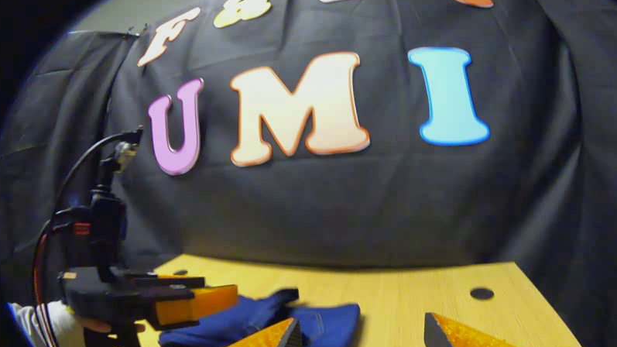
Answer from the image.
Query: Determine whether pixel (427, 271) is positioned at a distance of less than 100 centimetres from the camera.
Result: yes
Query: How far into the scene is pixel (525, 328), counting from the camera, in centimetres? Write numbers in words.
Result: twenty-one centimetres
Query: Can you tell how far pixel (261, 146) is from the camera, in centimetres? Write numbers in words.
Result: sixty-four centimetres
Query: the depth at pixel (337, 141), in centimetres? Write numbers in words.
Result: fifty-eight centimetres
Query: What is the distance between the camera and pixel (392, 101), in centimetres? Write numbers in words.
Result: fifty-four centimetres
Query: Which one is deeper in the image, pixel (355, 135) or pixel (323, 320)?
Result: pixel (355, 135)
